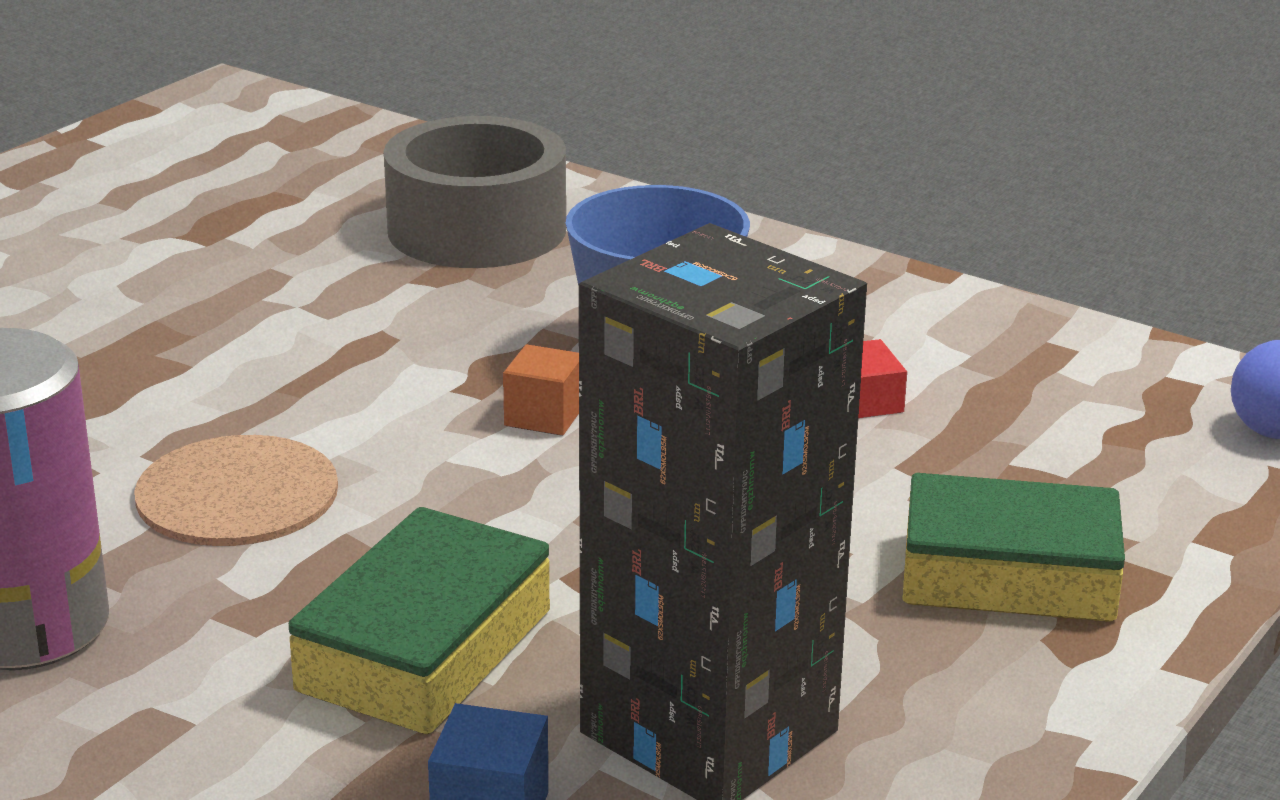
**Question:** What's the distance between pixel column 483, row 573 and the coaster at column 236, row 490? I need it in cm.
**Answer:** 16.3

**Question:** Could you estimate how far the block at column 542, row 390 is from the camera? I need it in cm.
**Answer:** 104.3

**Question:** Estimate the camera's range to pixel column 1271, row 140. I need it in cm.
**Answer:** 336.4

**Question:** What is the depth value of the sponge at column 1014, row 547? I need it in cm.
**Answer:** 91.2

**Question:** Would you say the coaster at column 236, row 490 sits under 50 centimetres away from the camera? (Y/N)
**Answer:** N

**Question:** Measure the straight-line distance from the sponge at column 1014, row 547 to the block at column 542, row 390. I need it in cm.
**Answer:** 24.5

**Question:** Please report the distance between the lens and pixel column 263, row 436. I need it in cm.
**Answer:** 104.1

